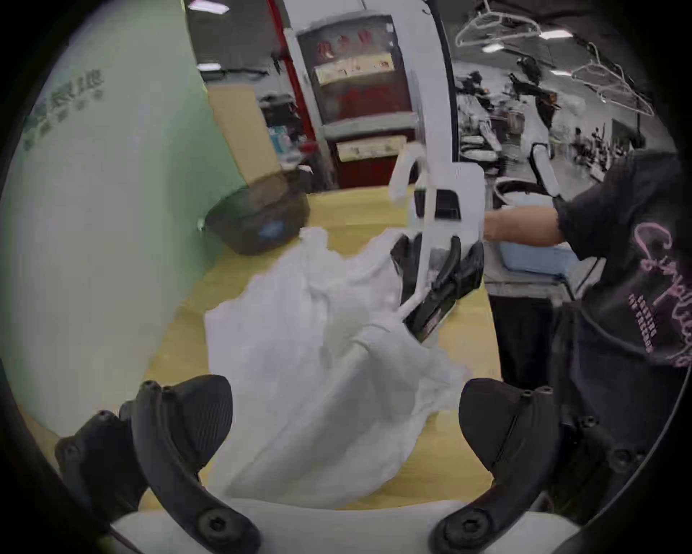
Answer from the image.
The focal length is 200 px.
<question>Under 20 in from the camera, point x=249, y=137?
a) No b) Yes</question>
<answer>a</answer>
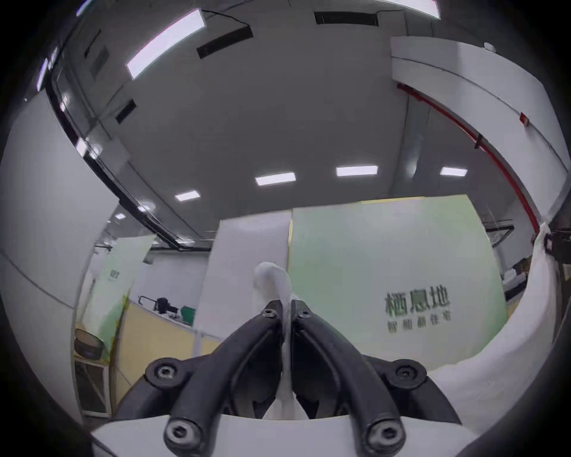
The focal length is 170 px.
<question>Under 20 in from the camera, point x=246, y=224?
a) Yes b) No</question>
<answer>b</answer>
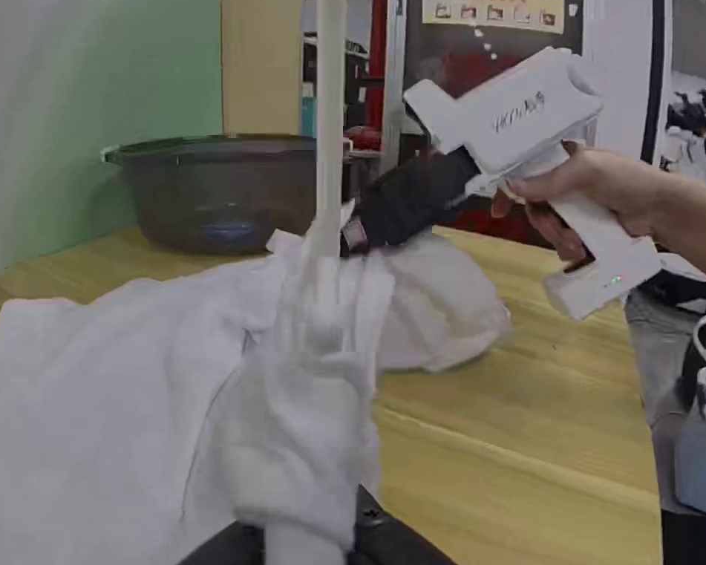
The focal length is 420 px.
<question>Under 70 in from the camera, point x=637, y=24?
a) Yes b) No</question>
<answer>a</answer>
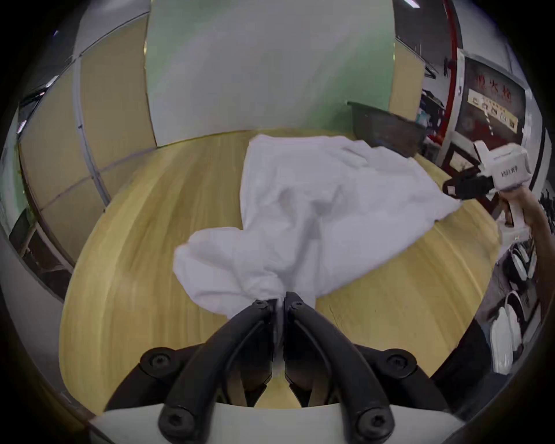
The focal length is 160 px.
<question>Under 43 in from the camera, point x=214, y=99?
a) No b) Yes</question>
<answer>b</answer>
